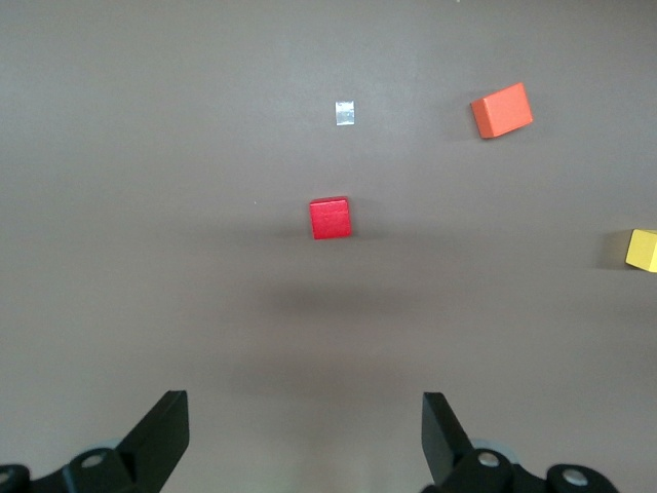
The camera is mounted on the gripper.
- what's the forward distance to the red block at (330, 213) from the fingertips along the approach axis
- It's 35.8 cm.
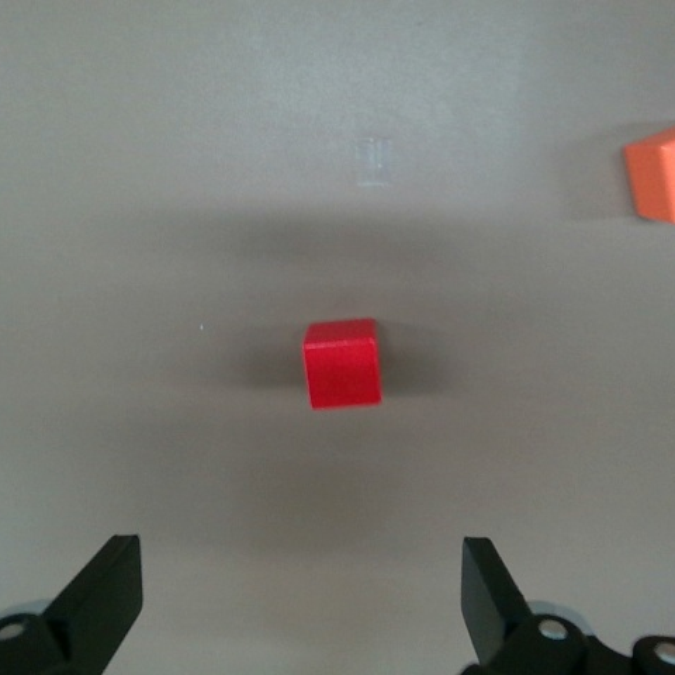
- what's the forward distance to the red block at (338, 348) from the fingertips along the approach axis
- It's 20.2 cm.
